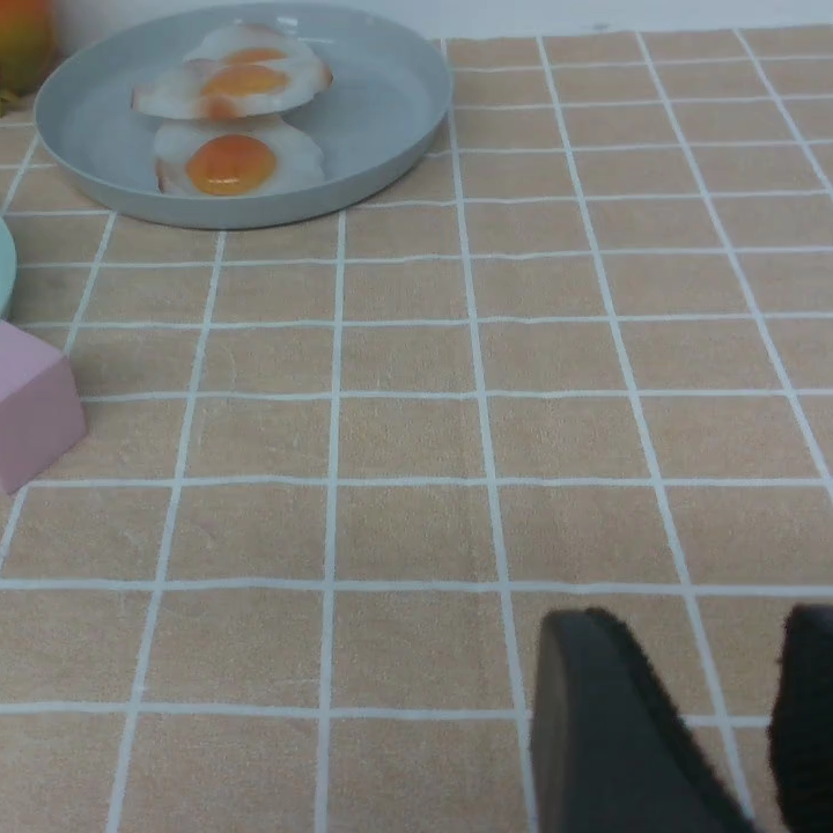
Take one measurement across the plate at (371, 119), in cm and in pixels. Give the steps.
True size ≈ 18.5 cm
Edges: (39, 131), (450, 101)
Apparent size = sqrt((450 - 39)^2 + (131 - 101)^2) = 412 px
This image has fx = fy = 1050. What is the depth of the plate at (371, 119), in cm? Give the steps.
Depth = focal length * true size / apparent size = 1050 * 18.5 / 412 = 47.1 cm
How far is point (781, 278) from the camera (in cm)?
37.9
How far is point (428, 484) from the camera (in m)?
0.318
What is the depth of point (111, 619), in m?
0.288
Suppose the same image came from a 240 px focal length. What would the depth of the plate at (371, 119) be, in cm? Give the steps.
Depth = focal length * true size / apparent size = 240 * 18.5 / 412 = 10.8 cm
